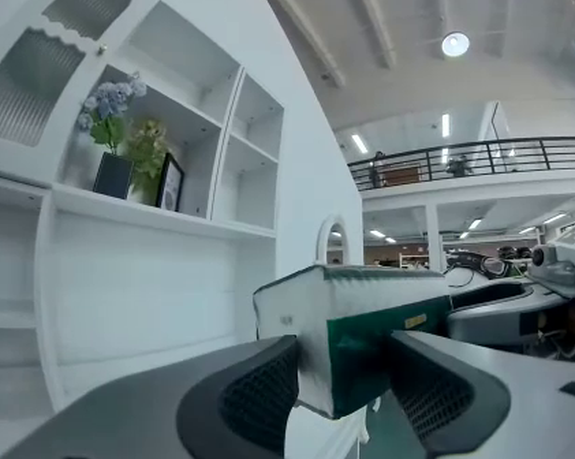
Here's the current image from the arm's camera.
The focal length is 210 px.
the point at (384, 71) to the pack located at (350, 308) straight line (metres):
6.06
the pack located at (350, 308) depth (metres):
0.09
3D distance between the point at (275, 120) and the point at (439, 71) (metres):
5.44
